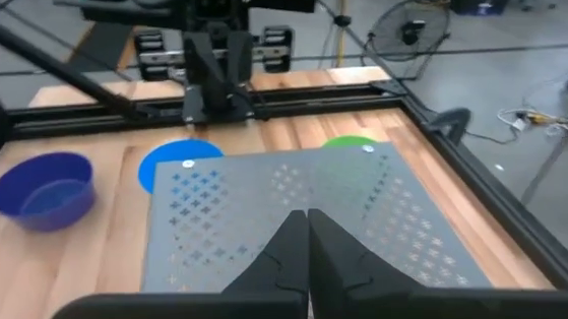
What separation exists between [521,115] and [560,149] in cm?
39.0

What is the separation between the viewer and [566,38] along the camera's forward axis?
342.5 centimetres

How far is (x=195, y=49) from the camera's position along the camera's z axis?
35.2cm

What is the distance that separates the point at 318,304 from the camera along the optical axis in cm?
8.4

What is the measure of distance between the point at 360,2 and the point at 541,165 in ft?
9.391

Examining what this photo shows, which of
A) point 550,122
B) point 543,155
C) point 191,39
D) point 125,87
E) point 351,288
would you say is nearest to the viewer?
point 351,288

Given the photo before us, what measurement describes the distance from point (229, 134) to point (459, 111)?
0.414m

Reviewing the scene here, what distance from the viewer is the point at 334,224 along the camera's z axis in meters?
0.092

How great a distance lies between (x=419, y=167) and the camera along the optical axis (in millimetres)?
544

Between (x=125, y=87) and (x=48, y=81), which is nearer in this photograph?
(x=125, y=87)

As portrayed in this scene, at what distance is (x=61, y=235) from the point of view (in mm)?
405

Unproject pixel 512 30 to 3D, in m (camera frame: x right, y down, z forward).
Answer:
(2.383, -1.339, 3.519)

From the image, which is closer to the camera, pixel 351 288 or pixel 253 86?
pixel 351 288

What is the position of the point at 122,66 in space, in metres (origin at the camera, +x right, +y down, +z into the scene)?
(-1.210, -0.695, 2.437)

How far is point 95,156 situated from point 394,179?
461mm

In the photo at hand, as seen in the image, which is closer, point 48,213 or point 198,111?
point 48,213

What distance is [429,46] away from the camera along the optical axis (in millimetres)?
2588

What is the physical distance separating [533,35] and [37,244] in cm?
442.6

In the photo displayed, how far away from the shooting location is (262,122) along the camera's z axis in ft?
2.012

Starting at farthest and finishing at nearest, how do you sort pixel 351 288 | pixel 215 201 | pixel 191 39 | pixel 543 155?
1. pixel 543 155
2. pixel 191 39
3. pixel 215 201
4. pixel 351 288

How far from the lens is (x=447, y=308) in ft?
0.115

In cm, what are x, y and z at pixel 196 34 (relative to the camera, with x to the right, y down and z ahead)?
(-9.6, -13.7, 35.9)

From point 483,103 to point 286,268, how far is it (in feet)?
9.108
